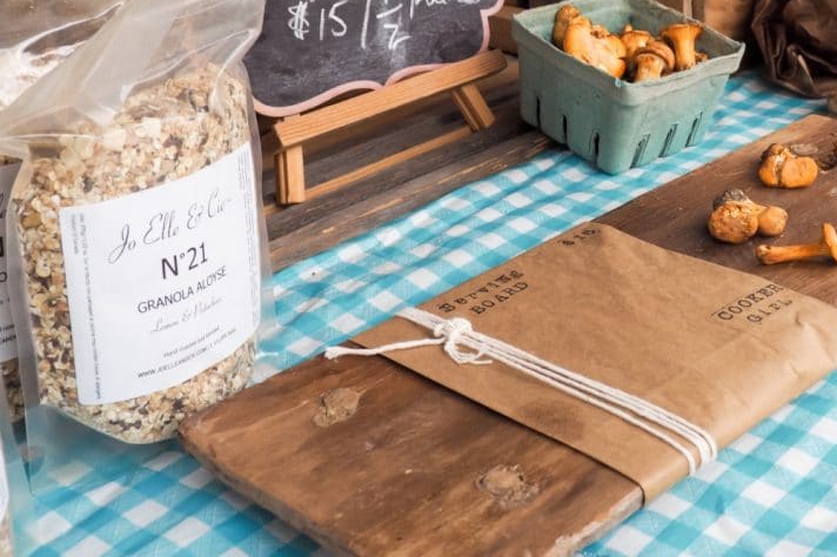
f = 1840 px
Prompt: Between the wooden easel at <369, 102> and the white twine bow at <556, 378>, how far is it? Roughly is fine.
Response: ~31 cm

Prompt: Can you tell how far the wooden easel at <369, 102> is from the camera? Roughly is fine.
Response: Roughly 118 cm.

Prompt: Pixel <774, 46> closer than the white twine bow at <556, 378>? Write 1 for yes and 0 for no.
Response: 0

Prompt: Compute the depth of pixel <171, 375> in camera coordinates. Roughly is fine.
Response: Roughly 91 cm.

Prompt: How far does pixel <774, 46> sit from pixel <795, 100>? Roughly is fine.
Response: That's roughly 6 cm.

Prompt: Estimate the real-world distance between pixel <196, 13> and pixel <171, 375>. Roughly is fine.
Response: Looks like 18 cm.

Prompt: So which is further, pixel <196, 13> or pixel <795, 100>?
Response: Pixel <795, 100> is further away.

